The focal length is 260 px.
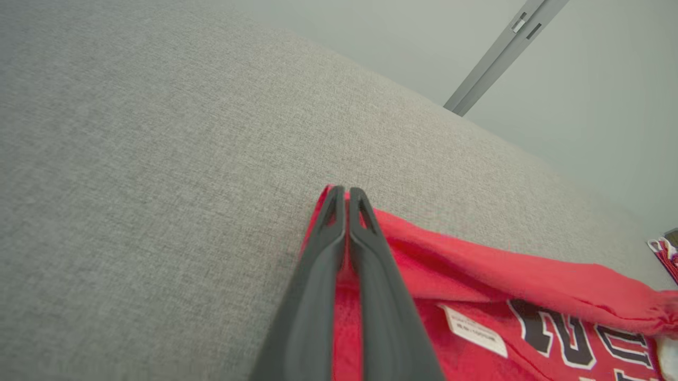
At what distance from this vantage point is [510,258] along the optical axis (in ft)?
0.60

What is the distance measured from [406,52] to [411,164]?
45.0 cm

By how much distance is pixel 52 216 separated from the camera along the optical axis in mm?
100

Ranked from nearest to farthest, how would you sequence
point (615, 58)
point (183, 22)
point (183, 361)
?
1. point (183, 361)
2. point (183, 22)
3. point (615, 58)

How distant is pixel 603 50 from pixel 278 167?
2.370ft

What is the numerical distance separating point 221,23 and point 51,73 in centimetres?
14.7

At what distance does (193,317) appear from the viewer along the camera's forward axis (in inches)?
3.99

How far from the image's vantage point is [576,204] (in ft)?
0.99

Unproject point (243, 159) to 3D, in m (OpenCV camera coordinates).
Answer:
(-0.056, -0.014, 0.152)

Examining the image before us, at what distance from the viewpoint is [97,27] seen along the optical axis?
0.17 m

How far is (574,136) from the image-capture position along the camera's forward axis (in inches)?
25.12

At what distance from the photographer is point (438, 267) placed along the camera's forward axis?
149 millimetres

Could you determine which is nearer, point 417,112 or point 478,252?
point 478,252

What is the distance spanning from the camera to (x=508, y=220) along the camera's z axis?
21.5cm

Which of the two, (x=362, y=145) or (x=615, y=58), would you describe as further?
(x=615, y=58)

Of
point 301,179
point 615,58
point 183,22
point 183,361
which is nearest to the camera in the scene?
point 183,361

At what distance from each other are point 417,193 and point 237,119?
13.5cm

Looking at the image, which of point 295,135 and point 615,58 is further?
point 615,58

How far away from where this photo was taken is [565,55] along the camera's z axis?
20.52 inches

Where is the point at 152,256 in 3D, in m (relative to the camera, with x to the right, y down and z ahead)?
(-0.078, 0.031, 0.107)

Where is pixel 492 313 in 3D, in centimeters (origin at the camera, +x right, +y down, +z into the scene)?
(8.9, 7.6, 14.8)

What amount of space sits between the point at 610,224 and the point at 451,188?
0.911 feet

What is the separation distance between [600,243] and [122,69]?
0.46 metres
